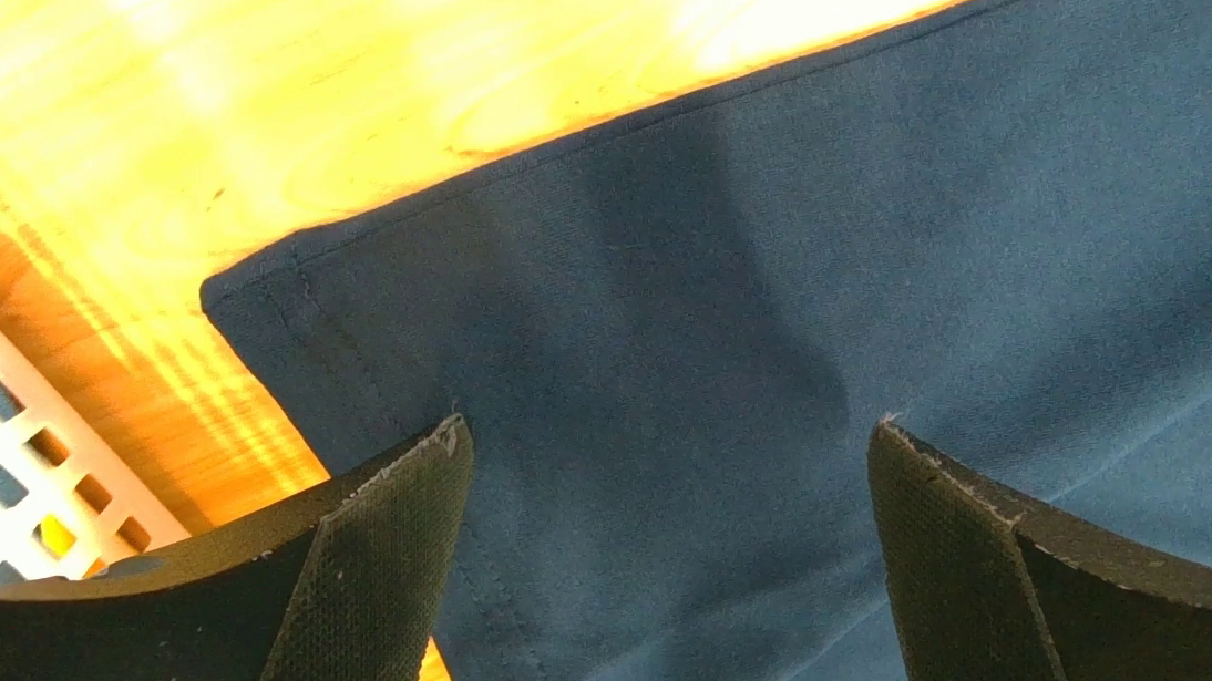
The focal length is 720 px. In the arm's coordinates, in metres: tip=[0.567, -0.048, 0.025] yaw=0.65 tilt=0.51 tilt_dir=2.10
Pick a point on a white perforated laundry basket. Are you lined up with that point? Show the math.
White perforated laundry basket: at (55, 513)
Where the gripper would land: (663, 420)
Gap right in the picture ≈ -0.116 m
Gap up in the picture ≈ -0.007 m
Picture right, in the arm's axes = (cos(yaw), sin(yaw)) = (cos(0.65), sin(0.65)) = (0.796, 0.605)
Picture up, in the arm's axes = (-sin(yaw), cos(yaw)) = (-0.605, 0.796)
Move = gap right * picture right + gap up * picture up = -0.116 * (0.796, 0.605) + (-0.007) * (-0.605, 0.796) = (-0.088, -0.076) m
New position = tip + move = (0.567, -0.048) + (-0.088, -0.076) = (0.479, -0.124) m
Length of the move = sqrt((-0.088)^2 + (-0.076)^2) = 0.116 m
Lined up (within 0.02 m)? 0.116 >= 0.02, so no
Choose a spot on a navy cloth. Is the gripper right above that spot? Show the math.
Navy cloth: at (996, 228)
Where the gripper would land: (663, 420)
Gap right in the picture ≈ 0.068 m
Gap up in the picture ≈ 0.043 m
Picture right, in the arm's axes = (cos(yaw), sin(yaw)) = (cos(0.65), sin(0.65)) = (0.796, 0.605)
Picture up, in the arm's axes = (-sin(yaw), cos(yaw)) = (-0.605, 0.796)
Move = gap right * picture right + gap up * picture up = 0.068 * (0.796, 0.605) + 0.043 * (-0.605, 0.796) = (0.028, 0.075) m
New position = tip + move = (0.567, -0.048) + (0.028, 0.075) = (0.595, 0.027) m
Length of the move = sqrt(0.028^2 + 0.075^2) = 0.080 m
Lined up (within 0.02 m)? 0.080 >= 0.02, so no
